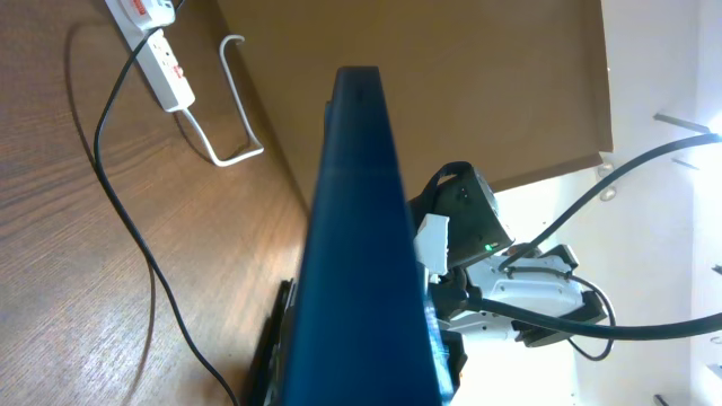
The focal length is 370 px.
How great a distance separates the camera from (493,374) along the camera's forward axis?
301.1 centimetres

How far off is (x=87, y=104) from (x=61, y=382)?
25.7 centimetres

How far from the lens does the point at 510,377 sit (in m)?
3.019

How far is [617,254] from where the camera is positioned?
3.096 m

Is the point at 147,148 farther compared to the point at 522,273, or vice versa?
the point at 147,148

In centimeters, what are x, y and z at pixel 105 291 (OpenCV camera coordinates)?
(-22.5, 7.7, 31.9)

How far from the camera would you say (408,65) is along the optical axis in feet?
2.854

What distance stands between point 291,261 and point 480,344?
0.426 m

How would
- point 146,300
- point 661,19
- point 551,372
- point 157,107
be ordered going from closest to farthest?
point 146,300 < point 157,107 < point 661,19 < point 551,372

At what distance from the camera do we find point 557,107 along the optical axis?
898mm

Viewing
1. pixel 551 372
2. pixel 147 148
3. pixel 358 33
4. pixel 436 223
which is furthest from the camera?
pixel 551 372

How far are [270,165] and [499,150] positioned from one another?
57.5 centimetres

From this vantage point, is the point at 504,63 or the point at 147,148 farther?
the point at 504,63

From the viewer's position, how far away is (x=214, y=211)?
537mm

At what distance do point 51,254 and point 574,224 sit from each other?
11.093 ft

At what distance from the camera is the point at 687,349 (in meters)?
3.180

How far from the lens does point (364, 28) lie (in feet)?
2.761

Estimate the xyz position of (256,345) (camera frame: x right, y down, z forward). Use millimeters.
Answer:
(-153, 207, 532)

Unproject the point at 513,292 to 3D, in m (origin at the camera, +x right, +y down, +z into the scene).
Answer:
(0.149, 0.087, 0.357)

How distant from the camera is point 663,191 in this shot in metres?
2.874

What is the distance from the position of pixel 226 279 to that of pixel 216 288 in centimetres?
3.1

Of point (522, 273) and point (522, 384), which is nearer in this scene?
point (522, 273)

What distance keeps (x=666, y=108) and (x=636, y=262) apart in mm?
1291
